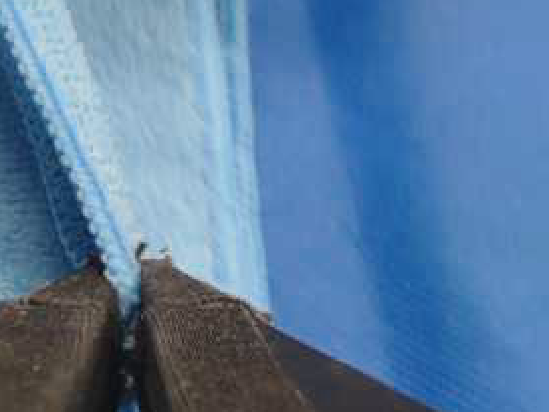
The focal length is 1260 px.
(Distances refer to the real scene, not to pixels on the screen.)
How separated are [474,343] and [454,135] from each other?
0.101 ft

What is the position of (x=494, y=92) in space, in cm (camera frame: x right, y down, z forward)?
(3.2, -1.7, 19.2)

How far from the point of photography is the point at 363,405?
0.310 ft

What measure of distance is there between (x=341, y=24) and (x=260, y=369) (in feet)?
0.321

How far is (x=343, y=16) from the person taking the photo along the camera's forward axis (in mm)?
194

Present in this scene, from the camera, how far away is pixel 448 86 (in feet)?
0.630

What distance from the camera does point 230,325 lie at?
122 mm

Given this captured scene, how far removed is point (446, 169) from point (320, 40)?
0.027 meters

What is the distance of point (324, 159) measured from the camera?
0.188 m

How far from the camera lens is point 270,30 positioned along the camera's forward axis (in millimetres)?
193

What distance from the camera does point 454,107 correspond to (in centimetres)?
19.1

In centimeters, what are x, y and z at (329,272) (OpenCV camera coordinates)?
(0.8, 1.0, 18.4)

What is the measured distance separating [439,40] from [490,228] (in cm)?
3.0

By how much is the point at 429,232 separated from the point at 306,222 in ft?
0.058

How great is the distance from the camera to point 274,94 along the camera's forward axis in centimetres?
19.0

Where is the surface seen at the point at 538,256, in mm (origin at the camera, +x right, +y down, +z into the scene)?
(37, 7, 185)

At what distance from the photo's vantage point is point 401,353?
181mm
